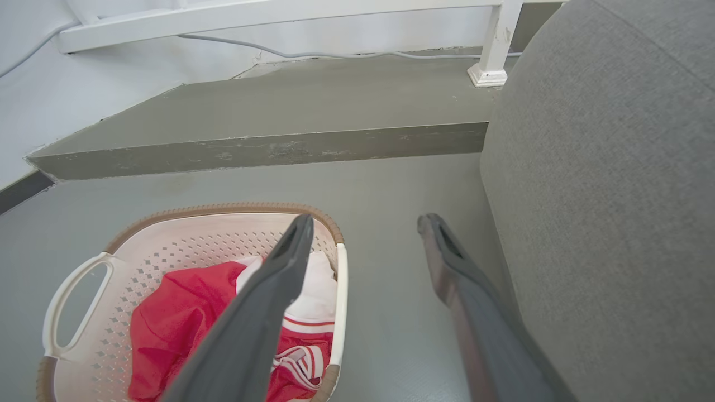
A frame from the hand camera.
the point at (x=479, y=368) distance from viewpoint - 0.060 metres
sensor-to-point at (x=334, y=206) distance - 0.490 metres
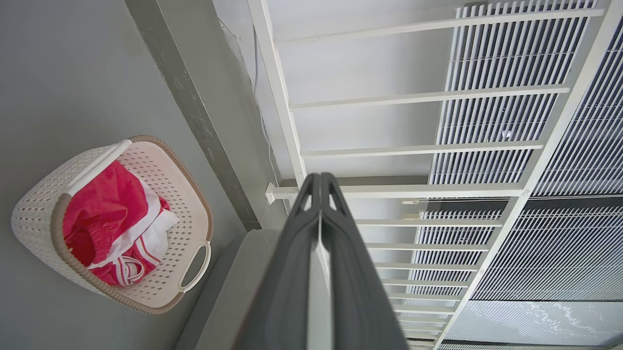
the point at (x=245, y=98) distance from viewpoint - 0.858 metres
sensor-to-point at (x=216, y=114) distance - 0.684 metres
